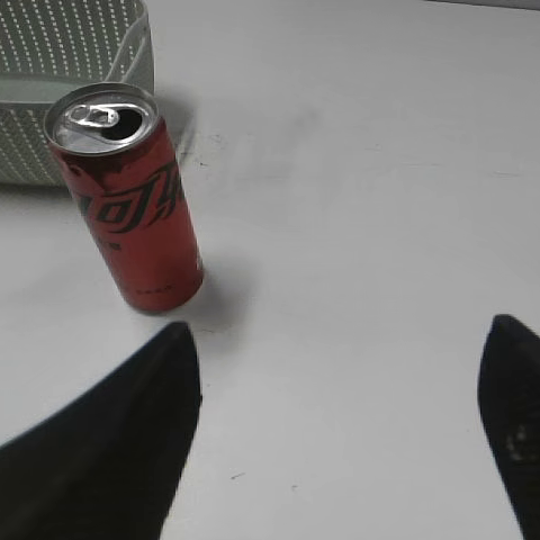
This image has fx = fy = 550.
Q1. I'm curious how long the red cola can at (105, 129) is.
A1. 14.2 cm

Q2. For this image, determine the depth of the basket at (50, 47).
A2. 49.1 cm

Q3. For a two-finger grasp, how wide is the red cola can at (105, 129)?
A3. 5.3 cm

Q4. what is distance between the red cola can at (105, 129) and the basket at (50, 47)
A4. 29.5 cm

